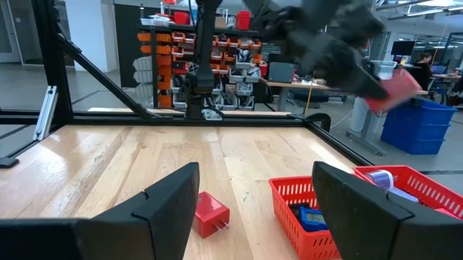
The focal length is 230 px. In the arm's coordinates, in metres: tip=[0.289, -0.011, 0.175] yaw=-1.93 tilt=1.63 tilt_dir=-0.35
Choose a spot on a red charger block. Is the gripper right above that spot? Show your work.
Red charger block: at (211, 219)
Spot straight below the gripper: below the image
Gap right in the image: about -0.030 m
Gap up in the image: about 0.160 m
Image right, in the arm's axes = (cos(yaw), sin(yaw)) = (cos(-1.93), sin(-1.93)) = (-0.352, -0.936)
Image up, in the arm's axes = (-sin(yaw), cos(yaw)) = (0.936, -0.352)
Move = gap right * image right + gap up * image up = -0.030 * (-0.352, -0.936) + 0.160 * (0.936, -0.352) = (0.160, -0.028) m
Goal = tip + move = (0.289, -0.011) + (0.160, -0.028) = (0.449, -0.039) m
Distance to move = sqrt(0.160^2 + (-0.028)^2) = 0.162 m
Lined up (within 0.02 m)? 0.162 >= 0.02, so no
